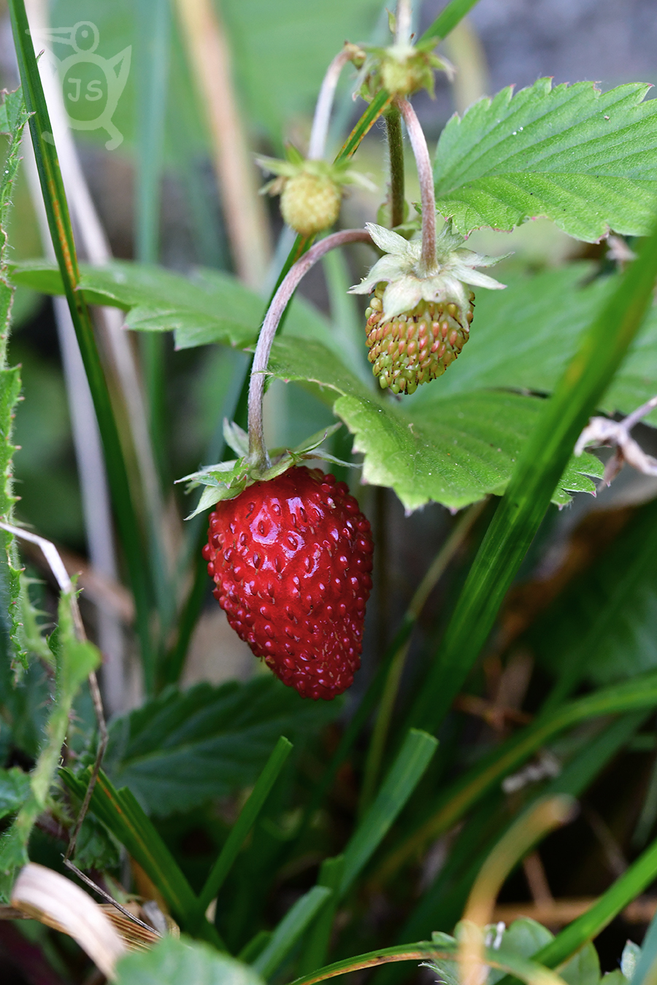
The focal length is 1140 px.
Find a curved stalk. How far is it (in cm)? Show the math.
Position in the image: (270, 334)
Edges: (252, 464), (333, 233)
Size in pixels = sqrt((333 - 252)^2 + (464 - 233)^2) = 245 px
Real size: about 1.9 cm
Depth = focal length * real size / size in pixels = 1140 * 1.9 / 245 = 8.8 cm
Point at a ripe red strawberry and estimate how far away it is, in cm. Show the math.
Position in the image: (296, 576)
Edges: (274, 480), (321, 697)
Size in pixels = sqrt((321 - 274)^2 + (697 - 480)^2) = 222 px
Real size: about 1.8 cm
Depth = focal length * real size / size in pixels = 1140 * 1.8 / 222 = 9.2 cm
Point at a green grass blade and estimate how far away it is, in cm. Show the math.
Position in the image: (243, 822)
Edges: (200, 911), (287, 740)
Size in pixels = sqrt((287 - 200)^2 + (911 - 740)^2) = 192 px
Real size: about 1.5 cm
Depth = focal length * real size / size in pixels = 1140 * 1.5 / 192 = 8.9 cm
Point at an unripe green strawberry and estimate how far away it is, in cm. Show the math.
Position in the image: (420, 306)
Edges: (396, 391), (447, 222)
Size in pixels = sqrt((447 - 396)^2 + (391 - 222)^2) = 177 px
Real size: about 1.4 cm
Depth = focal length * real size / size in pixels = 1140 * 1.4 / 177 = 9.0 cm
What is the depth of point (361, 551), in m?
0.094
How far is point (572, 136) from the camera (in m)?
0.094
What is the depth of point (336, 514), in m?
0.094
